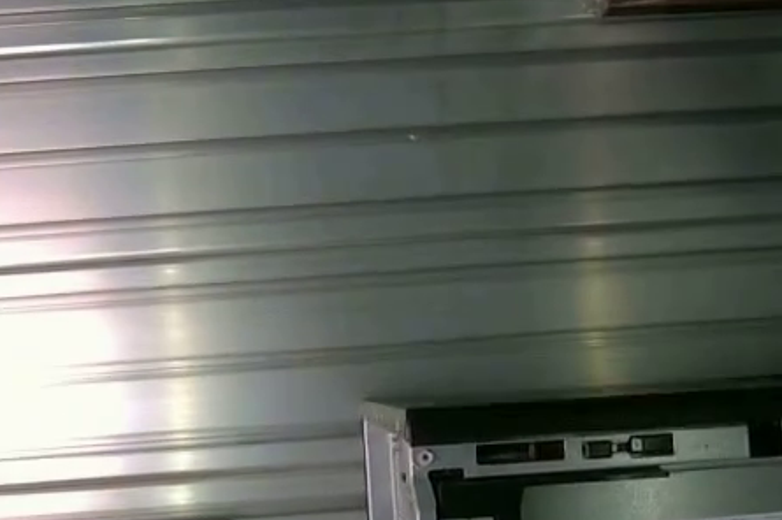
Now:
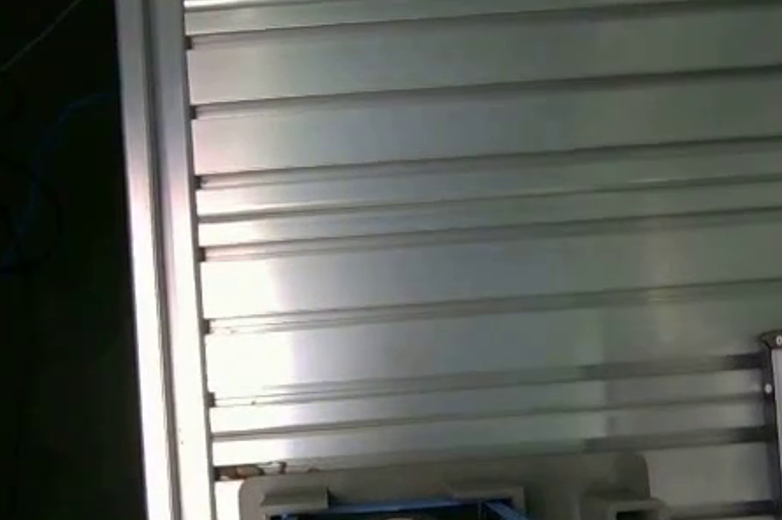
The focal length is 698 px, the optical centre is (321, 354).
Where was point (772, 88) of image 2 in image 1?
[382, 149]
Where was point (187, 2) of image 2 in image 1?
out of view
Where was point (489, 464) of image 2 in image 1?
out of view
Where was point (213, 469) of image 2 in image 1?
out of view
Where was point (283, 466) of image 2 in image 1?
out of view
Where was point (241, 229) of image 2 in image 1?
out of view
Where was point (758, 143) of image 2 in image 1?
[367, 205]
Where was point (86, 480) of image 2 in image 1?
out of view
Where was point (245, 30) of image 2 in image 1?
out of view
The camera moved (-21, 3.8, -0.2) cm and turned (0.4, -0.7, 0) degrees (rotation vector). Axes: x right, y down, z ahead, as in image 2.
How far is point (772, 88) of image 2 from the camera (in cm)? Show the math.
In image 1: (382, 149)
Lens distortion: small
With the camera's turn undone = (382, 149) rotated by (-0.4, 0.7, 0) degrees = (390, 154)
Shift in x = 390 - 772 = -382 px
Pixels from centre = 390 - 321 = 69 px
Depth = (focal length · move right - pixels from centre · move ahead) / shift = (698 · (-21) - 69 · (-0.2)) / (-382) = (-14658 - (-13.8)) / (-382) = -14644.2 / (-382) = 38.3 cm
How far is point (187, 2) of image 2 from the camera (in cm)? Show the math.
In image 1: out of view, so can't triangulate
Depth by eye ≈ 38.2 cm
